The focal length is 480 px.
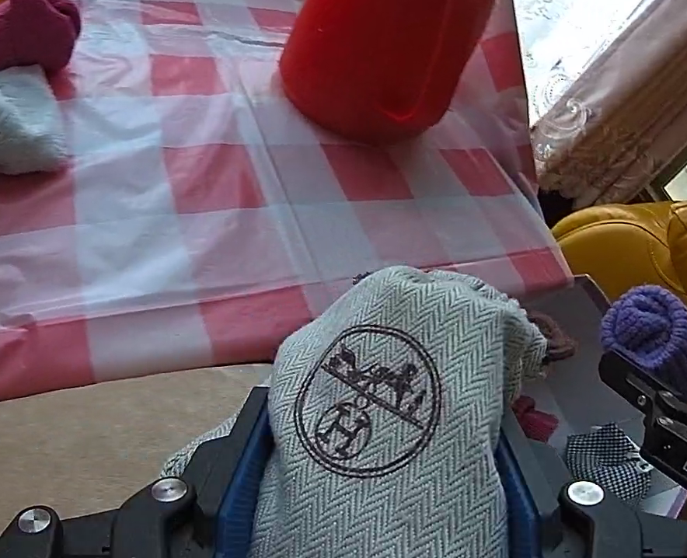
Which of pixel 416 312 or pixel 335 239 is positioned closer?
pixel 416 312

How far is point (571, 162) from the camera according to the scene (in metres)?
1.275

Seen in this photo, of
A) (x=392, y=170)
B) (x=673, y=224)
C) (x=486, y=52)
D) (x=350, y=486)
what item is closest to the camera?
(x=350, y=486)

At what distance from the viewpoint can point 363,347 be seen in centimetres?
10.5

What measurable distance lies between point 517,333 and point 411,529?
0.171 feet

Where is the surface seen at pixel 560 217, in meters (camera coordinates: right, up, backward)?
(0.718, 0.203, -1.467)

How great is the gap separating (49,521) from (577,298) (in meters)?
0.458

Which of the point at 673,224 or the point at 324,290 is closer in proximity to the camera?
the point at 324,290

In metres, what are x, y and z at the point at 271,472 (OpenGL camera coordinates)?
(-0.016, -0.042, -0.097)

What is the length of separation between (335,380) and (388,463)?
0.022 meters

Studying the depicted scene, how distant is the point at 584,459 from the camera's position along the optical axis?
1.272 feet

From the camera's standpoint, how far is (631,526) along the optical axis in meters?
0.062

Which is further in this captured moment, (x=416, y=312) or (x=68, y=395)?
(x=68, y=395)

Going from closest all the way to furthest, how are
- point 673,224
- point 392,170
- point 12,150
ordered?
point 12,150 → point 392,170 → point 673,224

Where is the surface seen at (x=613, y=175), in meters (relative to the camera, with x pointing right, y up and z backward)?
(0.842, 0.327, -1.308)

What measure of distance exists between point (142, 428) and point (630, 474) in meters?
0.400

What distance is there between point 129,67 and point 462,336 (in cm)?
32.0

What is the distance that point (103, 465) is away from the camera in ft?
0.429

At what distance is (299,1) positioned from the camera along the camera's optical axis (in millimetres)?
456

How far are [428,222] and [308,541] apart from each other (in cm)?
26.4

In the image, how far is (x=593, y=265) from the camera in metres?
0.695

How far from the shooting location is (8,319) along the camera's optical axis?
7.05 inches

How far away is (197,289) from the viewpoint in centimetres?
22.8
